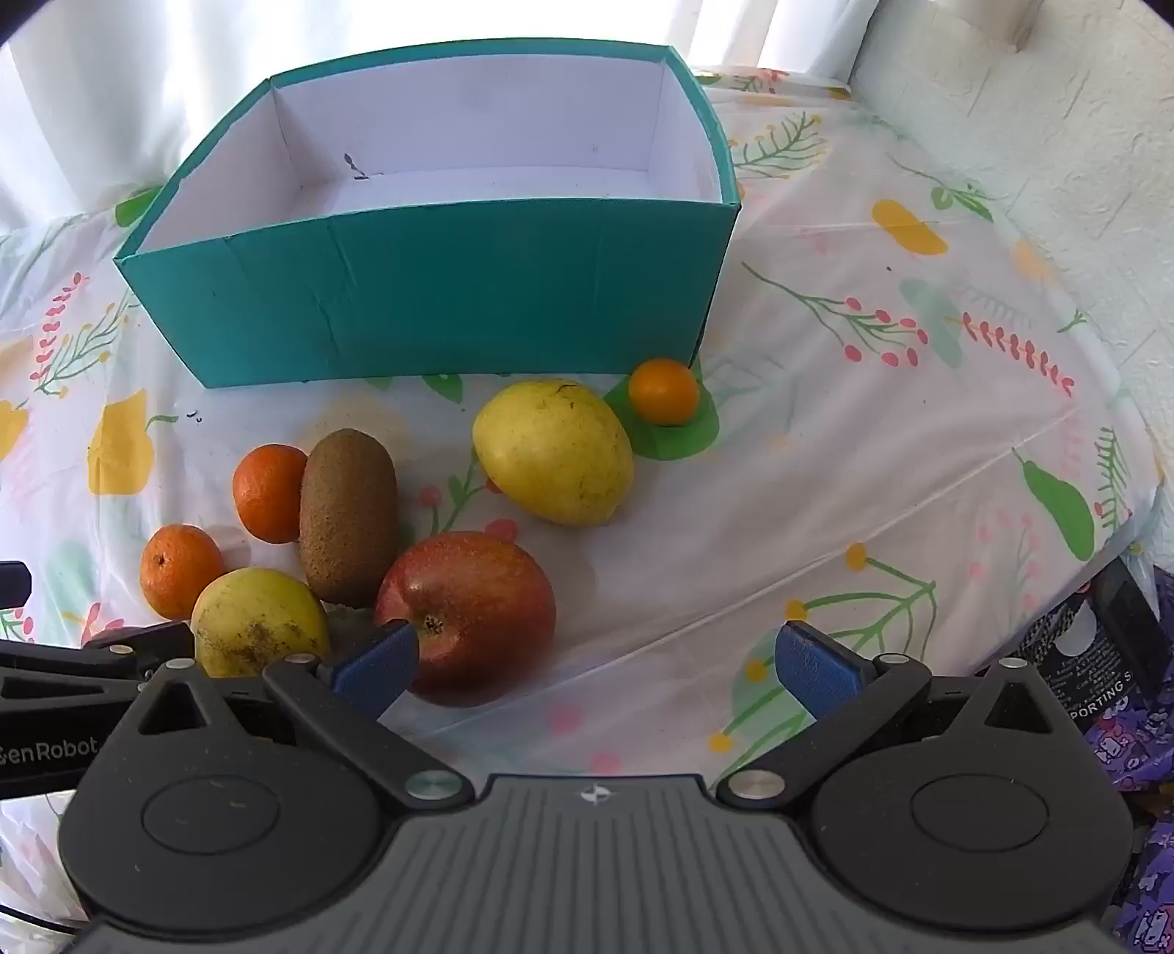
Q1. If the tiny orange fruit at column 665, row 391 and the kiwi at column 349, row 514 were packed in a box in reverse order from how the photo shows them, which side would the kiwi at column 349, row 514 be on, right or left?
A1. Right

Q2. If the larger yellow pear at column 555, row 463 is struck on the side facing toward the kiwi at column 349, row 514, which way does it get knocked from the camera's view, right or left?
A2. Right

